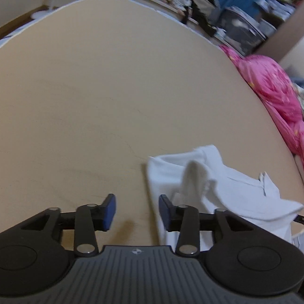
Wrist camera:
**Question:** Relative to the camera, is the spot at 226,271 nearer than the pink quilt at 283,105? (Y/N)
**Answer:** Y

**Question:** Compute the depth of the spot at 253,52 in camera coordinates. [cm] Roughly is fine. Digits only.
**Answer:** 182

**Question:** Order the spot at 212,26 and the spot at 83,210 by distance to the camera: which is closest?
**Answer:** spot at 83,210

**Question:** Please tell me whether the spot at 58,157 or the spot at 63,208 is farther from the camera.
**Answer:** spot at 58,157

